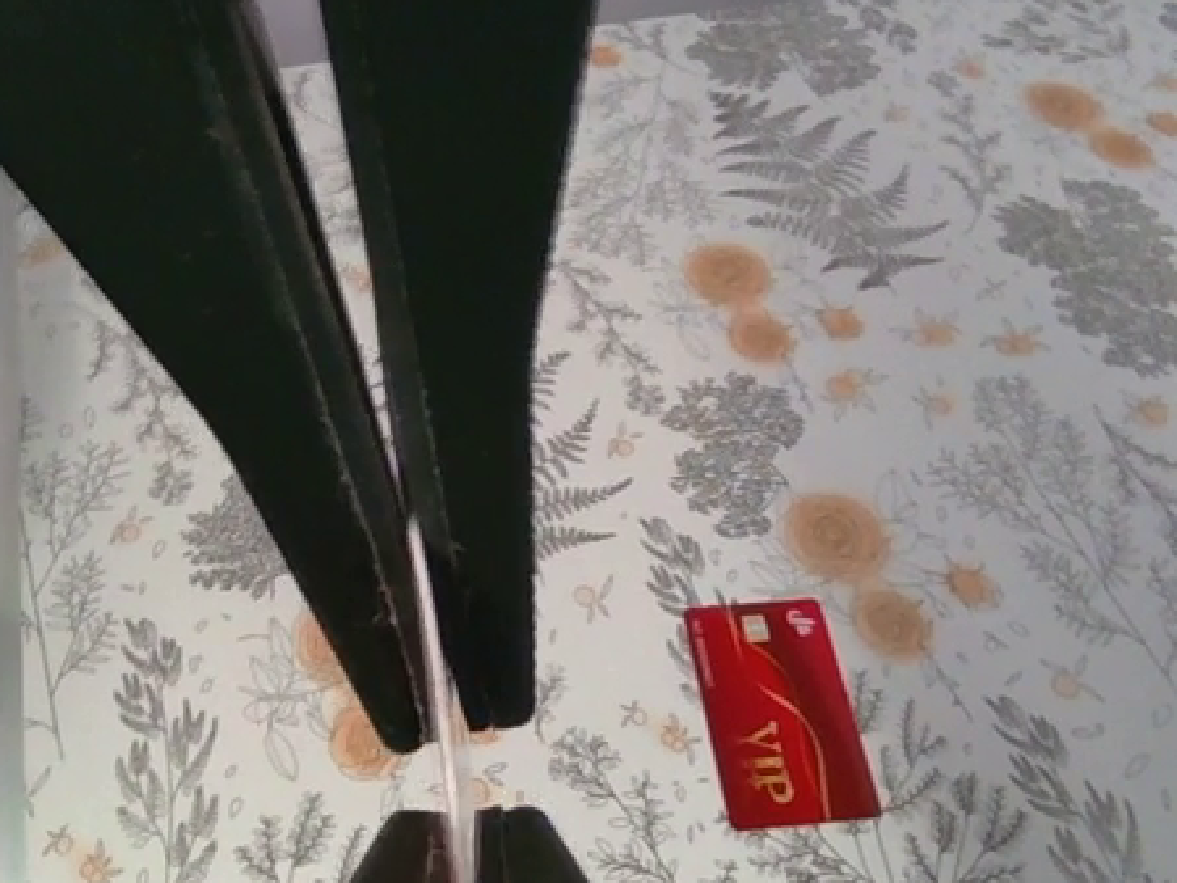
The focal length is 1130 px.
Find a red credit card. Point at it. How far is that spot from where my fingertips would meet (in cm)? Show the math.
Where the fingertips would meet: pixel (481, 866), depth ≈ 9.5 cm
Red credit card: pixel (766, 664), depth ≈ 41.6 cm
Forward = object depth − fingertip depth = 41.6 − 9.5 = 32.1 cm
Right of the fingertips ≈ 11.2 cm
Down from the fingertips ≈ 3.9 cm
Total distance = √(forward² + right² + down²) = √(32.1² + 11.2² + 3.9²) = 34.2 cm
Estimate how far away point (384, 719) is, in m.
0.092
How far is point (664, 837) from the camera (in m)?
0.380
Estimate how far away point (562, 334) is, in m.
0.509
